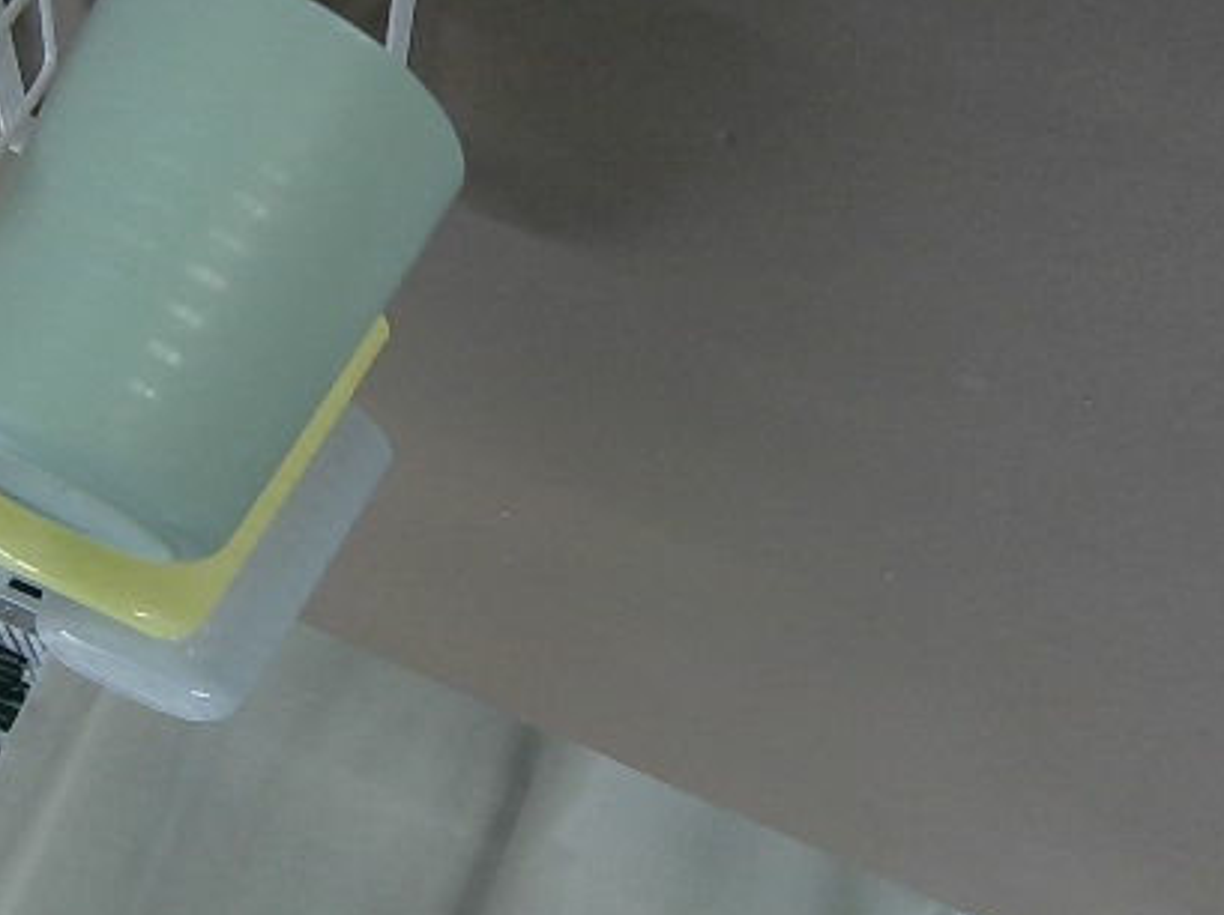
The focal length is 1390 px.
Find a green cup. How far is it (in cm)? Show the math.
Position in the image: (237, 177)
Opposite edges: (15, 177), (355, 347)
Size in pixels = √((355 − 15)² + (347 − 177)²) = 380 px
Actual size ≈ 6.2 cm
Distance = focal length × actual size / size in pixels = 1390 × 6.2 / 380 = 22.7 cm
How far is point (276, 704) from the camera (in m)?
1.411
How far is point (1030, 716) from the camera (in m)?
0.566
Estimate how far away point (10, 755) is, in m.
1.350
